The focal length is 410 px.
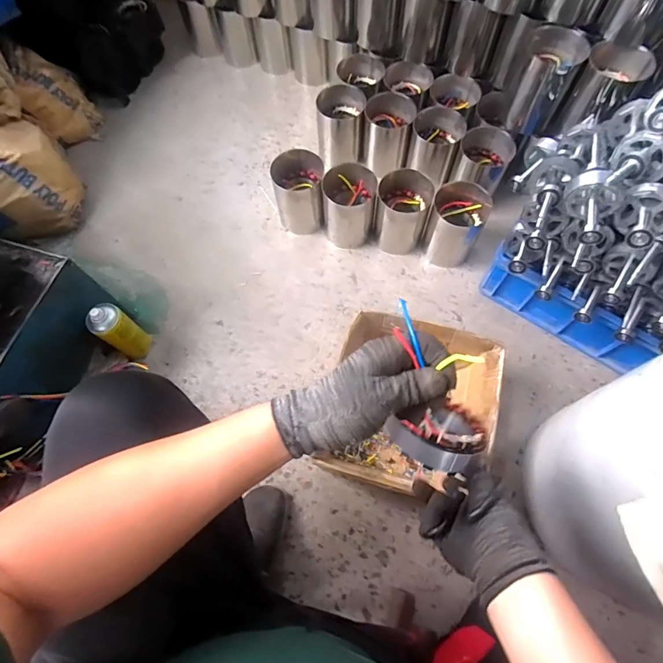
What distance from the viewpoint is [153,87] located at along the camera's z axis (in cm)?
125.8

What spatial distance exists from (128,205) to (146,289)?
0.25 meters

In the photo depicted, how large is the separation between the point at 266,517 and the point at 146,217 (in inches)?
30.78

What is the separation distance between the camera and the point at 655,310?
74.2 centimetres

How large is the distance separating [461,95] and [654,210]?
61.6 cm

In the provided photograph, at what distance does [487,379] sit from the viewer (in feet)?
2.44

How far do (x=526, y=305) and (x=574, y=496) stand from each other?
44.3cm

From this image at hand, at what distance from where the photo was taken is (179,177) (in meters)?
1.09

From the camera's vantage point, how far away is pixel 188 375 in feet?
2.92

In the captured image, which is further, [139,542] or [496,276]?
[496,276]

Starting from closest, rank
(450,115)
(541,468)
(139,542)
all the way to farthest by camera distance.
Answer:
(139,542) → (541,468) → (450,115)

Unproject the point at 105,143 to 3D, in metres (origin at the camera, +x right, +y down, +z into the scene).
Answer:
(-0.623, -0.519, 1.130)

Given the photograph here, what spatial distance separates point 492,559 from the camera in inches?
15.45

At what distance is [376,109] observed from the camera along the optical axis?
1009 millimetres

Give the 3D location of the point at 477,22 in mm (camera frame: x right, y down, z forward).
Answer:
(326, -693, 918)

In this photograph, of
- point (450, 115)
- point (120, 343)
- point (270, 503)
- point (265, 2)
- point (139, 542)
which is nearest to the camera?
point (139, 542)

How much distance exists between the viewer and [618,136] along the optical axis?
2.259ft

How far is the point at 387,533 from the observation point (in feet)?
2.56

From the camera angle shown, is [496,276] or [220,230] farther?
[220,230]

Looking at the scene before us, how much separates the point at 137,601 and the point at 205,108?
129.6cm

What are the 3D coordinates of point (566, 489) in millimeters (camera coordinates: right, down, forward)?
(338, 226, 588)

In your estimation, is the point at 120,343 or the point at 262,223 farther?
the point at 262,223

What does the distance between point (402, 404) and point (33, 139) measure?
108.4 centimetres
